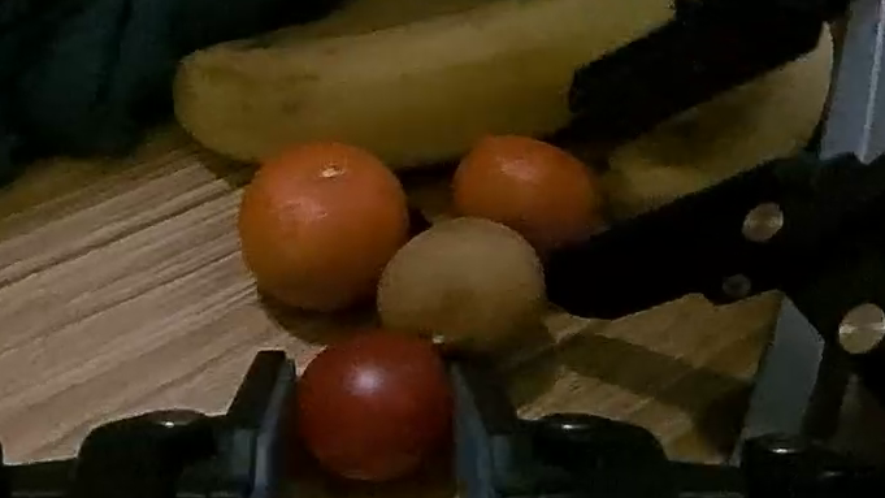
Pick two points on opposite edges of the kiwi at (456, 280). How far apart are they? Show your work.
True span ≈ 2.9 cm
Edges: (391, 257), (547, 314)
Span in the image = √((547 − 391)² + (314 − 257)²) = 166 px
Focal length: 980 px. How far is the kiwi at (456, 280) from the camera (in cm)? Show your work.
Distance from the camera = focal length × true span / span in the image = 980 × 2.9 / 166 = 17.1 cm
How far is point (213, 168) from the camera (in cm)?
21.7
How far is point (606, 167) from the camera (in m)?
0.203
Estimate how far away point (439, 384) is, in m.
0.150
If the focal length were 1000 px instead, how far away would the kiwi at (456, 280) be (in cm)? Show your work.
Distance from the camera = focal length × true span / span in the image = 1000 × 2.9 / 166 = 17.5 cm
